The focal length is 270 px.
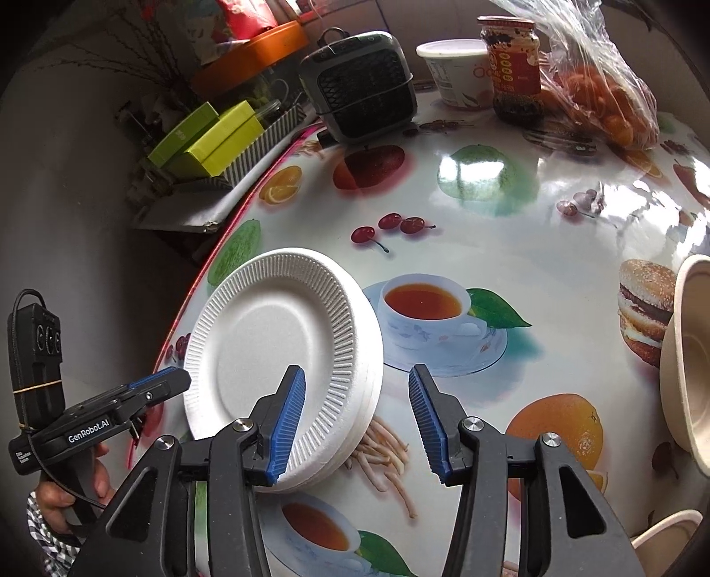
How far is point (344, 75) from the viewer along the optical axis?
0.21 m

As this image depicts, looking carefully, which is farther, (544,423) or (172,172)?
(172,172)

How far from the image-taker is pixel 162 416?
22.4cm

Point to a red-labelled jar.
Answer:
[514,66]

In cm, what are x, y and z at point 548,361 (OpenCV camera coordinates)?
(11.1, 3.5, 12.5)

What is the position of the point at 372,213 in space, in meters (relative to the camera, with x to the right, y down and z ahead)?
(0.015, -0.077, 0.233)

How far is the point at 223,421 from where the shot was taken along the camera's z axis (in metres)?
0.17

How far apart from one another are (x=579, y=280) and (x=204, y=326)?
0.966ft

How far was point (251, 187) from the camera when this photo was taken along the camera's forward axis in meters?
0.43

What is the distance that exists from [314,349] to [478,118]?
1.046 feet

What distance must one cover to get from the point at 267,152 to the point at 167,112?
0.57 m

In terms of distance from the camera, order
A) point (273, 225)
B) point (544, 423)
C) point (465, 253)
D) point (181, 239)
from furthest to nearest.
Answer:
point (181, 239) → point (273, 225) → point (465, 253) → point (544, 423)

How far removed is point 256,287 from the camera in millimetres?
209

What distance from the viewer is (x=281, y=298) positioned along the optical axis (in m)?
0.20

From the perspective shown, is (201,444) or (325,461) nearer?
(201,444)

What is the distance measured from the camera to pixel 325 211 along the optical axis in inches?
10.23

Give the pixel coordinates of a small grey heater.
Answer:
(364, 79)

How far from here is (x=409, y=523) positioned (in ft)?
0.37

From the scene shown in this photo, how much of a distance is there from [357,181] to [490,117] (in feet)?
0.63

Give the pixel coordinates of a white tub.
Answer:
[456, 70]
